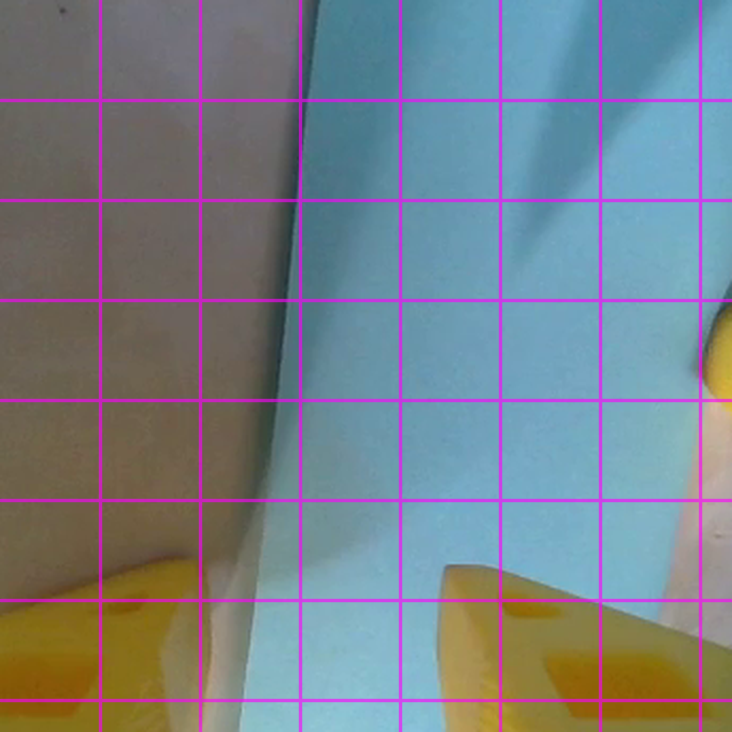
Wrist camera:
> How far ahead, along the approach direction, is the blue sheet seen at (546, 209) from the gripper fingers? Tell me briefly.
Approximately 34 mm.
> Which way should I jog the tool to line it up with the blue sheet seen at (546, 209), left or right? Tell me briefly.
Hmm, right.
